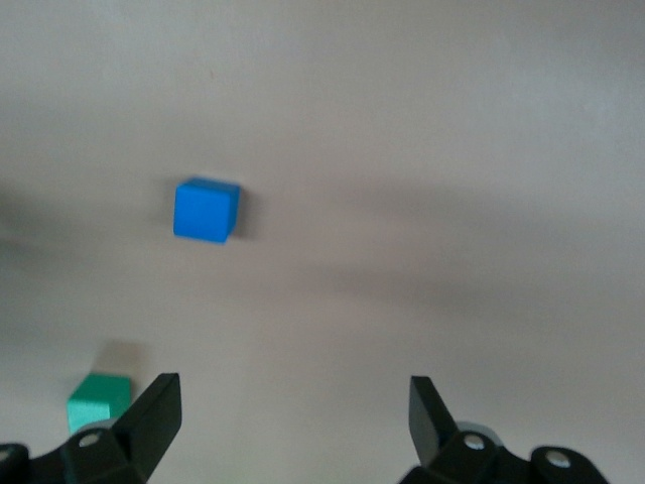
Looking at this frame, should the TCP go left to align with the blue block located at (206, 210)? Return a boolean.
True

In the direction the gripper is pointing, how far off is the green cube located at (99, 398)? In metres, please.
Close to 0.27 metres.

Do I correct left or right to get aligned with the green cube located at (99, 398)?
Left, judging by the image.

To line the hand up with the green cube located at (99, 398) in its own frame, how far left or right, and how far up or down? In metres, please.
Go 0.25 metres left and 0.15 metres down.

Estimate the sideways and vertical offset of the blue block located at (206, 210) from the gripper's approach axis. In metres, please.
Move the gripper 0.10 metres left and 0.07 metres up.

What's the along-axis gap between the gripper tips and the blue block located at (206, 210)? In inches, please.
Around 8 inches forward.

